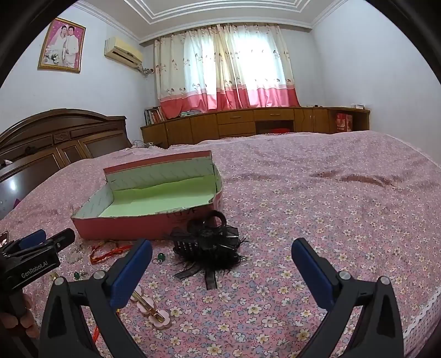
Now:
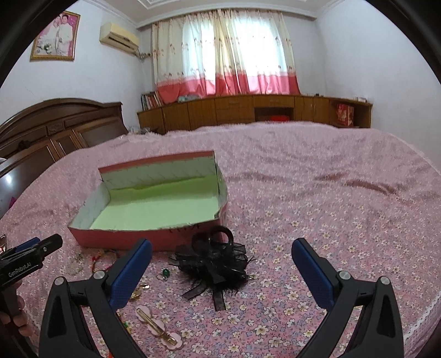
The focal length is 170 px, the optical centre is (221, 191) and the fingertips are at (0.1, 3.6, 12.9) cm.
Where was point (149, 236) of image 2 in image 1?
[148, 221]
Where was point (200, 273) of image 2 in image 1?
[194, 255]
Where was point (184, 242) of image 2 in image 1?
[180, 225]
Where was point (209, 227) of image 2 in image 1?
[203, 212]
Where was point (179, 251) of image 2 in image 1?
[174, 232]
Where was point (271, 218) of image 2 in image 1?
[265, 209]
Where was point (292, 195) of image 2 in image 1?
[286, 189]
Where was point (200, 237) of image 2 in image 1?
[195, 223]
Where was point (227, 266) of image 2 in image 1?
[219, 244]
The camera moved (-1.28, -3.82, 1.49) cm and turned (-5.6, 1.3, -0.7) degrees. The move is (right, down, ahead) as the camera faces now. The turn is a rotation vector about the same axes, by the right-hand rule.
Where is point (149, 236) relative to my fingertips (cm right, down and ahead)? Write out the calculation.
Same point in image 1: (148, 221)
Lens distortion: small
Corrected for the turn = (148, 221) rotated by (5.6, -1.3, 0.7) degrees = (144, 203)
Shift in y = 203 - 236 = -33 px
Pixels from centre = 203 - 191 = 12 px
Depth = (focal length × move down - pixels from centre × move ahead) / shift = (170 × (-3.82) - 12 × 1.49) / (-33) = (-649.4 - 17.88) / (-33) = -667.28 / (-33) = 20.2 cm
Right of the camera ≈ -9.3 cm
Down from the camera ≈ 5.9 cm
From the fingertips = (right, down, depth) - fingertips = (-9.3, 5.9, 20.2) - (0.1, 3.6, 12.9) = (-9.4, 2.3, 7.3) cm
Between the fingers? no
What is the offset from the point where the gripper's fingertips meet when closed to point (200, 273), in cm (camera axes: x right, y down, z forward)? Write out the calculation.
Same point in image 1: (194, 255)
Lens distortion: too large to triangulate
Depth by eye ≈ 17.0 cm
Right of the camera ≈ -2.3 cm
Down from the camera ≈ 9.0 cm
From the fingertips = (right, down, depth) - fingertips = (-2.3, 9.0, 17.0) - (0.1, 3.6, 12.9) = (-2.4, 5.4, 4.1) cm
Between the fingers? no
